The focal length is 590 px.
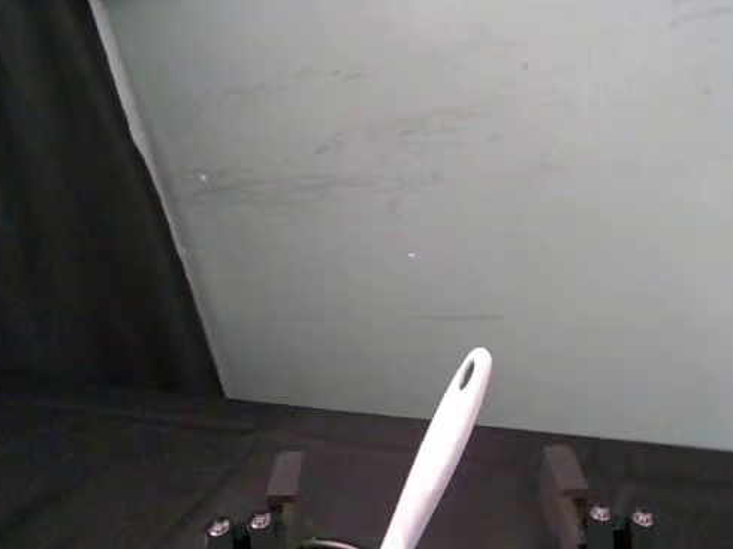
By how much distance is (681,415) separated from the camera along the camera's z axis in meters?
0.70

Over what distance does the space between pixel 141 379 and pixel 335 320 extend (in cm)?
35.2

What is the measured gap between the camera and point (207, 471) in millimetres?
479

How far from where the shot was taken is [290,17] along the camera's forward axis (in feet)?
2.42

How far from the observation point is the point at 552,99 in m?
0.63

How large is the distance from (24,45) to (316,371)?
2.081ft

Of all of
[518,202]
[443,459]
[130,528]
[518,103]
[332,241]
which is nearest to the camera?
[443,459]

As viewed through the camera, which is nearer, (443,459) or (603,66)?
(443,459)

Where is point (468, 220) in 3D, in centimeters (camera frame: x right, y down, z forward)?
(12.8, -6.8, 73.0)

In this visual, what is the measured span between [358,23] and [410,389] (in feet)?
1.67

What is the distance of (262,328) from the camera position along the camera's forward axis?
3.165 feet

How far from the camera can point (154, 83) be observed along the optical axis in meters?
0.88

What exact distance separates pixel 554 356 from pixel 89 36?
799 millimetres

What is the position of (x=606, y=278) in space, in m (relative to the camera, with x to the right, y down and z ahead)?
(0.280, 0.005, 0.680)

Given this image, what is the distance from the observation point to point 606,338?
27.83 inches

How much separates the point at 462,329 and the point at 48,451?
1.621 feet

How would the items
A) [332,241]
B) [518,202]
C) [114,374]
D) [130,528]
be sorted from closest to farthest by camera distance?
[130,528] → [518,202] → [332,241] → [114,374]

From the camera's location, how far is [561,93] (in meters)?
0.62

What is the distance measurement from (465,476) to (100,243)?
0.73m

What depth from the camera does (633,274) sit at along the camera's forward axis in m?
0.66

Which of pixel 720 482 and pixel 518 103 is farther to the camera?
pixel 518 103

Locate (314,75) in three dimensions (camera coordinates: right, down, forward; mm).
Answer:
(-66, -257, 752)

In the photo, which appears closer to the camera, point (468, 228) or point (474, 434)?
point (474, 434)
